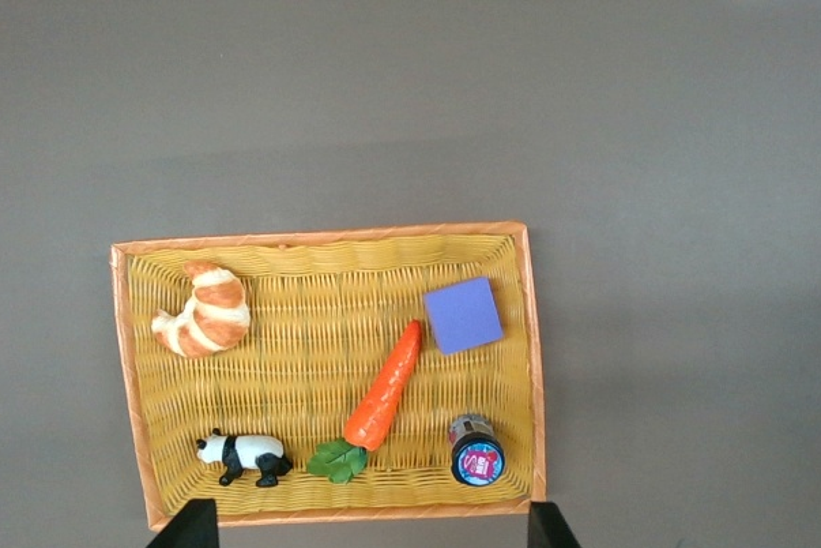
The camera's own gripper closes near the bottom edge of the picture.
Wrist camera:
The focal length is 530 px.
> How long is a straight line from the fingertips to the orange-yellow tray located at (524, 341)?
369 millimeters.
